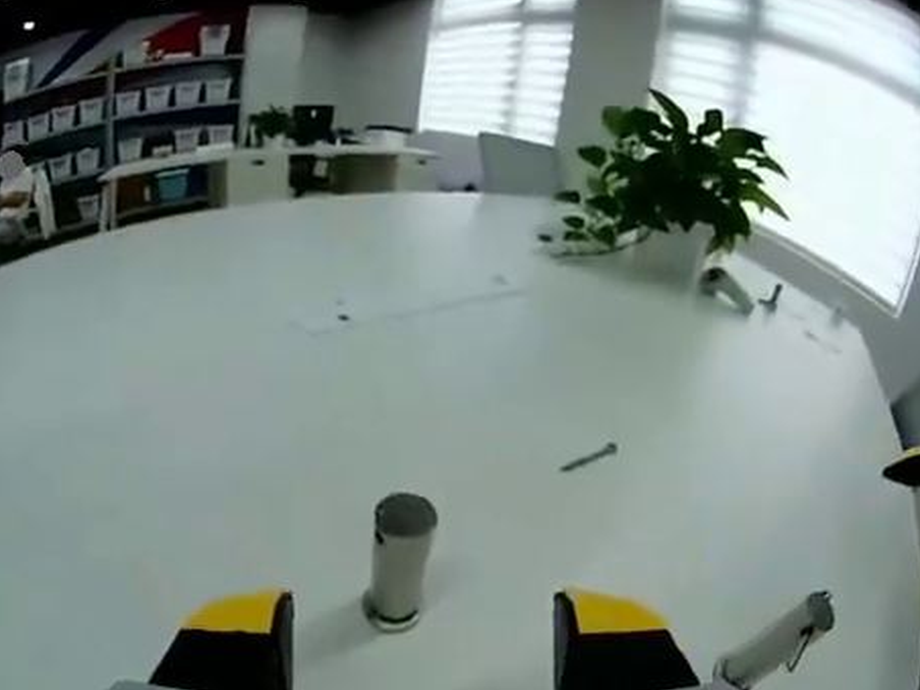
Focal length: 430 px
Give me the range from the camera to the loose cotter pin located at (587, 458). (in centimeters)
25.9 centimeters from the camera.
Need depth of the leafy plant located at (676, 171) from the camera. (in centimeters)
58.4 centimeters or so.
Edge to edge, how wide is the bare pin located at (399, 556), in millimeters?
Looks like 19 millimeters.
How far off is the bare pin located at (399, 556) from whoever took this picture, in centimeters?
13.4 centimeters.
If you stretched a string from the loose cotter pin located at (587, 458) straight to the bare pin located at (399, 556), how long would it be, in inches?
Somewhere around 6.7 inches.
